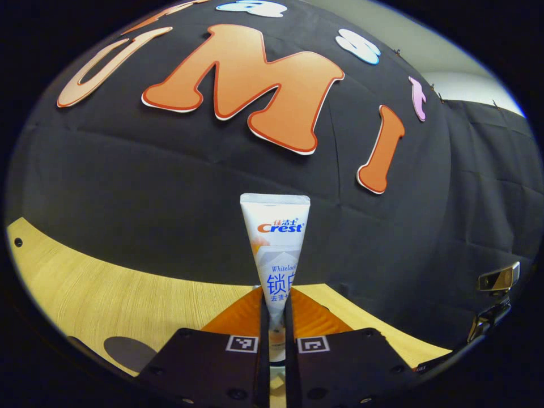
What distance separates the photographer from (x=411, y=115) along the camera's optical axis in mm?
495

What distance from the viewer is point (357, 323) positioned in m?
0.368

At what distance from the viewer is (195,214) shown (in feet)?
1.116

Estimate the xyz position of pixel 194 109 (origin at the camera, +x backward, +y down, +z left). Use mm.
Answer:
(-272, -199, 145)

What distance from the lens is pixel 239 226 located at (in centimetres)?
39.1

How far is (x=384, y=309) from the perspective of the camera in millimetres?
646

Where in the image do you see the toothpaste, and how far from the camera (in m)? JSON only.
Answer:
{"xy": [276, 249], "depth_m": 0.084}

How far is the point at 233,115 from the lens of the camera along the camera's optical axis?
0.305 metres

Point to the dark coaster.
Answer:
[128,352]

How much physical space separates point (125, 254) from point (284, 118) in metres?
0.479

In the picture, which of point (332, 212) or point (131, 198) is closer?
point (131, 198)

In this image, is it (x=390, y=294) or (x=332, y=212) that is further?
(x=390, y=294)

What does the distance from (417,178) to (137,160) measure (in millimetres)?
937

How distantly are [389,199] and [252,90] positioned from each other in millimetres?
580

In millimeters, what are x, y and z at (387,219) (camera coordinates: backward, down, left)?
(-586, 66, -437)

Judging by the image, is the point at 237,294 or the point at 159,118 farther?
the point at 237,294

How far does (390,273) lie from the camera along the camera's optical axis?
632 mm

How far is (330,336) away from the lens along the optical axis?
6.2 cm

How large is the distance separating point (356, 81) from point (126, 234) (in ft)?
2.387
